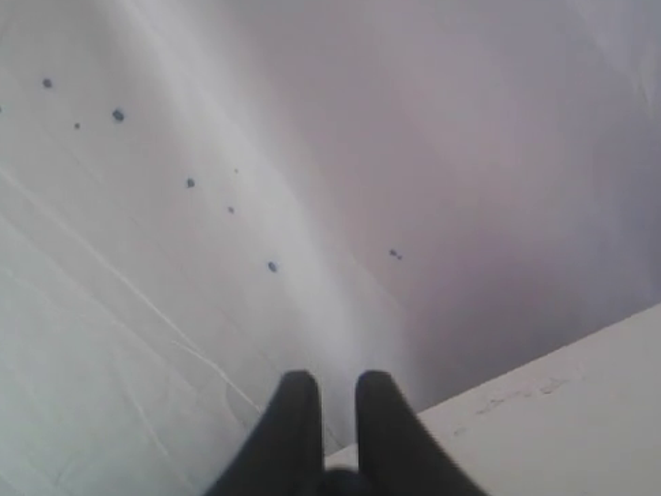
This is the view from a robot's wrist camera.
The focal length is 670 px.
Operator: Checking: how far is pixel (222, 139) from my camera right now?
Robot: Close to 56.1 centimetres.
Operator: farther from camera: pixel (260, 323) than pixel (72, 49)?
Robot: yes
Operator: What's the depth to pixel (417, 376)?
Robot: Somewhere near 62.9 centimetres.
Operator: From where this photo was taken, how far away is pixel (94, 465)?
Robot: Estimated at 81.5 centimetres.
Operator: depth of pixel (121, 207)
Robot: Its depth is about 62.3 centimetres.
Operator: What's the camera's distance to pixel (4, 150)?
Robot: It's 62.1 centimetres away.
